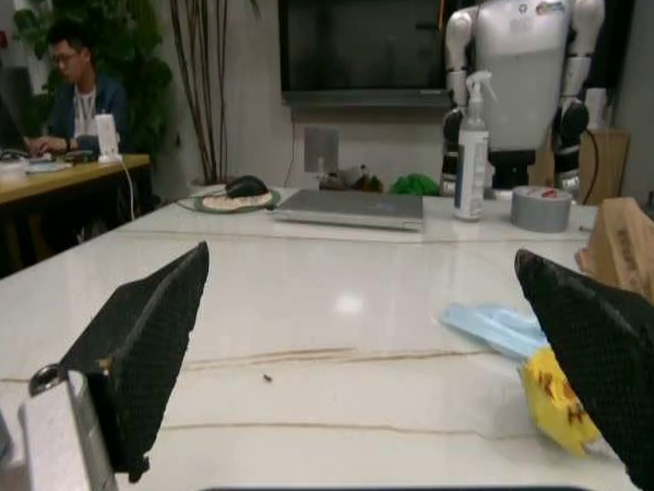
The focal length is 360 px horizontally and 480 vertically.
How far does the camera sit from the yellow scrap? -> 25 cm
